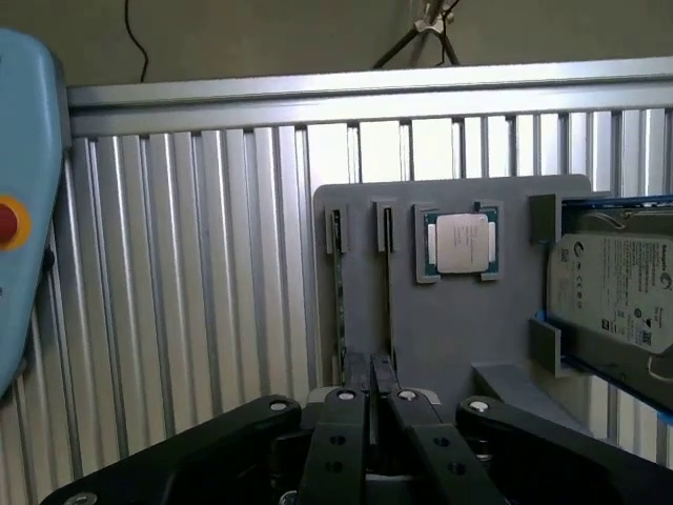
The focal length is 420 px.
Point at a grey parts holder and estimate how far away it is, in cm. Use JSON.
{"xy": [443, 325], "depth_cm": 31.8}
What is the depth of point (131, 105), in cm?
31.9
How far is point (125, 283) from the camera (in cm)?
32.8
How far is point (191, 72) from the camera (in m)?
1.11
